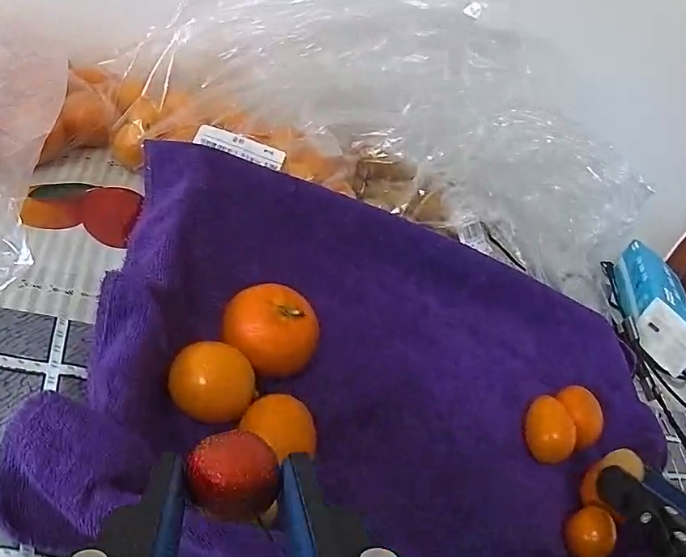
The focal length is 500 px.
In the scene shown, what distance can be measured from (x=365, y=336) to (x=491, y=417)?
0.287 ft

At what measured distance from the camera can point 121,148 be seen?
0.28m

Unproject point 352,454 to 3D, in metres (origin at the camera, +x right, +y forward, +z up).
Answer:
(0.006, 0.210, -0.077)

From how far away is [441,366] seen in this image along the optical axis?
0.28 m

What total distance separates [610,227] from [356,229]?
0.28m

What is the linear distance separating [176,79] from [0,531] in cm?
27.2

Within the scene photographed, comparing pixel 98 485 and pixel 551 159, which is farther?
pixel 551 159

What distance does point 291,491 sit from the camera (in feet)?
0.33

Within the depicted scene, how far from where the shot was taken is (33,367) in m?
0.17

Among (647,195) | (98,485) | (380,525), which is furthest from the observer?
(647,195)

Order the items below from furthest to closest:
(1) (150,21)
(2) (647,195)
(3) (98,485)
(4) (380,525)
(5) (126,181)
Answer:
(2) (647,195), (1) (150,21), (5) (126,181), (4) (380,525), (3) (98,485)

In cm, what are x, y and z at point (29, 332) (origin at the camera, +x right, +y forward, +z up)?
(-12.8, 17.5, -2.0)

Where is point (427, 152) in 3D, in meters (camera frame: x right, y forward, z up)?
(0.065, 0.359, 0.093)

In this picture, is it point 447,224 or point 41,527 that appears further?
point 447,224

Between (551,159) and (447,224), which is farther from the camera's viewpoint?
(551,159)

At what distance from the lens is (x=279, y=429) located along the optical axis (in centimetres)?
17.3

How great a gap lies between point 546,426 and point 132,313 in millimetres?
223

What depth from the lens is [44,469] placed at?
0.12 metres

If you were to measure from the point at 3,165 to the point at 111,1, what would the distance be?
0.19m

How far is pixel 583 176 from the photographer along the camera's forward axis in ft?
1.25

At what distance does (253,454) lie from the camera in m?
0.11

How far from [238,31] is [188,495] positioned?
0.948ft

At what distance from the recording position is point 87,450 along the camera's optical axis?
123 mm
